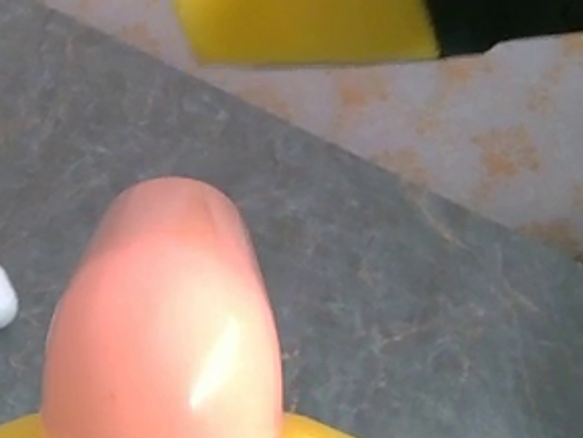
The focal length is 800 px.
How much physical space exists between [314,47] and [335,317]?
395 mm

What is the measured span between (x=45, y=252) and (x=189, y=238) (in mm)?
426

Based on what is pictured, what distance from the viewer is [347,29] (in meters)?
0.153

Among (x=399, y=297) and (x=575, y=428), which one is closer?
(x=575, y=428)

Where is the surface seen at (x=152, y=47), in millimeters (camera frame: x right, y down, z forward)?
(-138, -171, 778)

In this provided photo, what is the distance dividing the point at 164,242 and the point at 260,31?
0.250 feet

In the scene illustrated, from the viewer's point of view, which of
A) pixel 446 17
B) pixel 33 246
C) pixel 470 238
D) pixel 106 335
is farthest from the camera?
pixel 470 238

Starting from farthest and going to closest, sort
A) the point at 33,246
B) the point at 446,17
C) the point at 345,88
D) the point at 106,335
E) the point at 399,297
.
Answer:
the point at 345,88 → the point at 399,297 → the point at 33,246 → the point at 446,17 → the point at 106,335

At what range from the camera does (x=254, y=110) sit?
2.312 feet

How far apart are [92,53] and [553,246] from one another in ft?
1.455

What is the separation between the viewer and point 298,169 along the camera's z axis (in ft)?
2.146

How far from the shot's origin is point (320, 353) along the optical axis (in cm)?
50.0

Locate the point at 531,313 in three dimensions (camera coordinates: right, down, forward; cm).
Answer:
(16.8, 6.6, 61.3)

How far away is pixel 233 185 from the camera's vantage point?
0.604 metres

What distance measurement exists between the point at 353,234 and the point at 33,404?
0.956 feet

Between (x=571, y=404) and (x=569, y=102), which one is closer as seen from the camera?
(x=571, y=404)

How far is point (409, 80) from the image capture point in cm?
71.9

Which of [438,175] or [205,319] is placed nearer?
[205,319]

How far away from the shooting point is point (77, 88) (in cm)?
63.2

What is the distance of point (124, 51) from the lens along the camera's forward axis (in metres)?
0.709

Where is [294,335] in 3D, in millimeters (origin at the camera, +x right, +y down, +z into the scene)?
(0, 71, 503)

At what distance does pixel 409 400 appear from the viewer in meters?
0.498

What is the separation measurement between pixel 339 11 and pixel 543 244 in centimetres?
58.0
